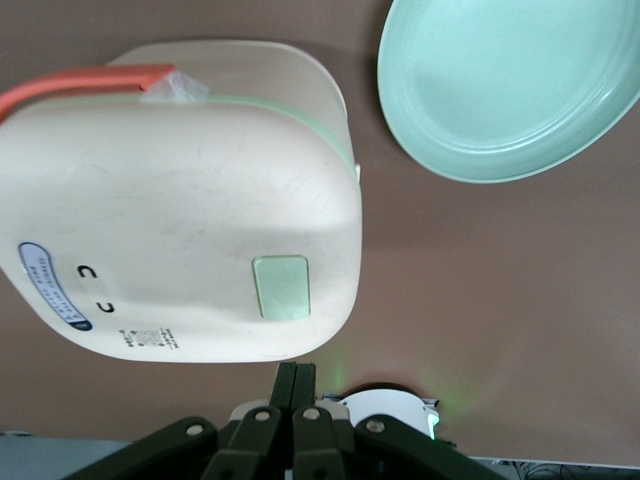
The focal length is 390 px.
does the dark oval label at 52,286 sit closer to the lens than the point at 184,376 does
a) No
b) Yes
b
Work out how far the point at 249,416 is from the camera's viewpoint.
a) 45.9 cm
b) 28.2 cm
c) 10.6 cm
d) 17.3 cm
c
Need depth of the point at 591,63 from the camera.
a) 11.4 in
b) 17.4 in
a
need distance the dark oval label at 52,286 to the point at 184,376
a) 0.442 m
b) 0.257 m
a
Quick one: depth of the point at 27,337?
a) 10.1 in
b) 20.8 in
b
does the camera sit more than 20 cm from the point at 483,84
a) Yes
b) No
a
